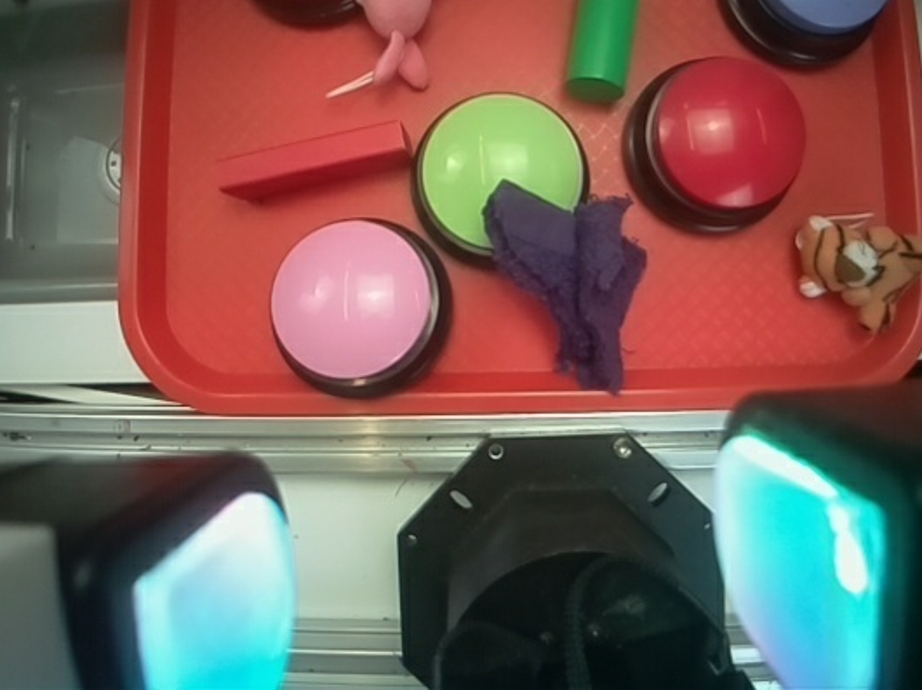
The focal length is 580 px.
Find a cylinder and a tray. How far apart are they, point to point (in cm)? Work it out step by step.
Cylinder: at (604, 28), depth ~ 27.1 cm
Tray: at (171, 204), depth ~ 29.0 cm
Offset in the image plane ~ 23.5 cm
Depth offset = 29.0 - 27.1 = 1.9 cm
Total distance = sqrt(offset in the image plane**2 + depth offset**2) = sqrt(23.5**2 + 1.9**2) = 23.6 cm
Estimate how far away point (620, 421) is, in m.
0.282
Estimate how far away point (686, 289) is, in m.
0.292
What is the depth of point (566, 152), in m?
0.264
